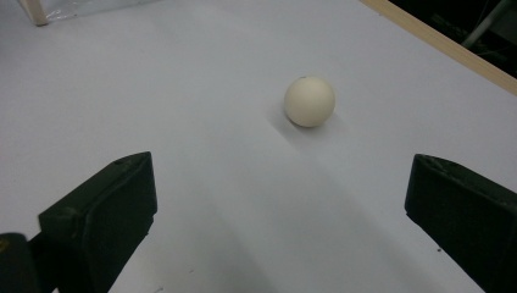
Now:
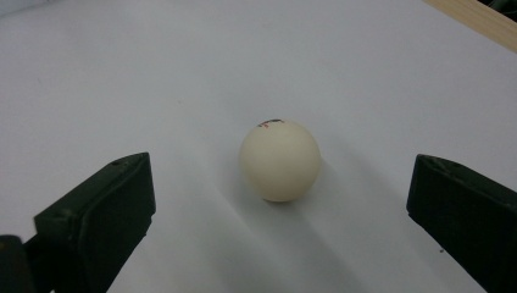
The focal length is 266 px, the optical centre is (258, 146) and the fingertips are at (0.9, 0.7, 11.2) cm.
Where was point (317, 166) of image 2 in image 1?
[332, 108]
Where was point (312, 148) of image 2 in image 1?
[331, 93]
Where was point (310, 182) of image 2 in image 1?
[327, 114]
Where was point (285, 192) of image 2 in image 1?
[311, 119]
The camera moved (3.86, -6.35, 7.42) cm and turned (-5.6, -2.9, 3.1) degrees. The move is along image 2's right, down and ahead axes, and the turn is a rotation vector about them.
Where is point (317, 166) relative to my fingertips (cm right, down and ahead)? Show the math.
Match in image 1: (332, 108)
Lens distortion: small
Corrected for the turn = (332, 108) rotated by (5.6, 2.9, -3.1) degrees = (345, 76)
Disparity in y = 76 - 166 = -90 px
Pixels from centre = 76 - 146 = -70 px
Depth = (focal length * move down - pixels from centre * move ahead) / disparity = (266 * (-6.35) - (-70) * 7.42) / (-90) = (-1689.1 - (-519.4)) / (-90) = -1169.7 / (-90) = 13.0 cm
Right of the camera = (x - centre x) * depth / focal length = (317 - 258) * 13.0 / 266 = 2.9 cm
Down from the camera = (y - centre y) * depth / focal length = (166 - 146) * 13.0 / 266 = 1.0 cm
Offset = (right, down, depth) - fingertips = (2.9, 1.0, 13.0) - (0.9, 0.7, 11.2) = (2.0, 0.3, 1.8) cm
If I closed now, would that point be between the fingertips? no
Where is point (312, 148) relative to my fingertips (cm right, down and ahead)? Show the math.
Match in image 1: (331, 93)
Lens distortion: small
Corrected for the turn = (331, 93) rotated by (5.6, 2.9, -3.1) degrees = (344, 60)
Disparity in y = 60 - 148 = -88 px
Pixels from centre = 60 - 146 = -86 px
Depth = (focal length * move down - pixels from centre * move ahead) / disparity = (266 * (-6.35) - (-86) * 7.42) / (-88) = (-1689.1 - (-638.12)) / (-88) = -1050.98 / (-88) = 11.9 cm
Right of the camera = (x - centre x) * depth / focal length = (312 - 258) * 11.9 / 266 = 2.4 cm
Down from the camera = (y - centre y) * depth / focal length = (148 - 146) * 11.9 / 266 = 0.1 cm
Offset = (right, down, depth) - fingertips = (2.4, 0.1, 11.9) - (0.9, 0.7, 11.2) = (1.5, -0.6, 0.7) cm
If I closed now, would that point be between the fingertips? maybe
